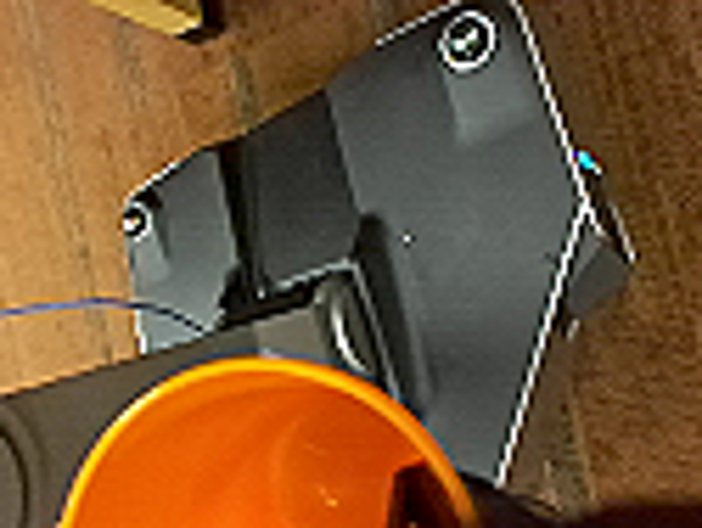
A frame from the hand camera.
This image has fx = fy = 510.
viewer distance to the orange bowl at pixel (261,452) - 16.5 centimeters.
depth at the surface at (171,81) - 108.8 centimeters.
the surface at (513,132) distance to camera - 48.1 centimeters.
